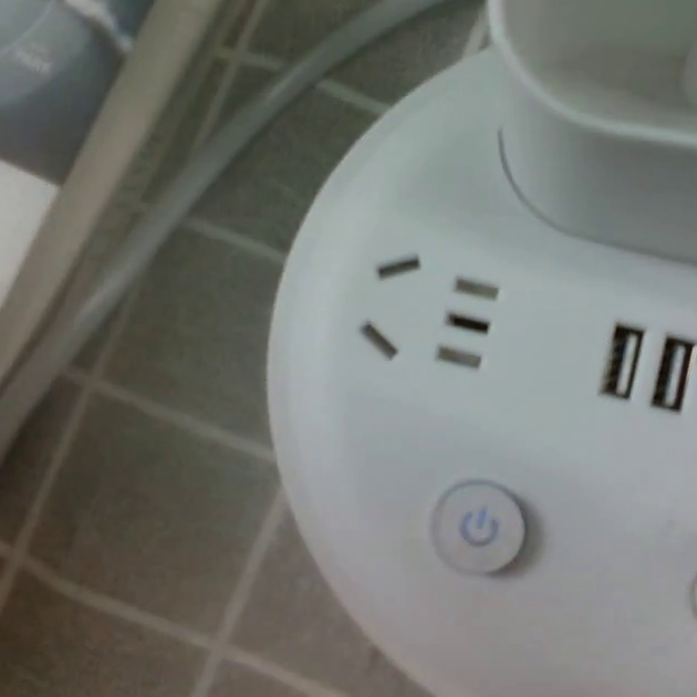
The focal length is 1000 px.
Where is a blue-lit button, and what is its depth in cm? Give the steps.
Location: (478, 529)
Endpoints: (479, 481), (479, 574)
Span in pixels = 574 - 481 = 93 px
Real span: about 1.5 cm
Distance from the camera = focal length * real span / span in pixels = 1000 * 1.5 / 93 = 16.1 cm
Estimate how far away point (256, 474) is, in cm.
20.4
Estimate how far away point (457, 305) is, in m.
0.177
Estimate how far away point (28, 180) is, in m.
0.181
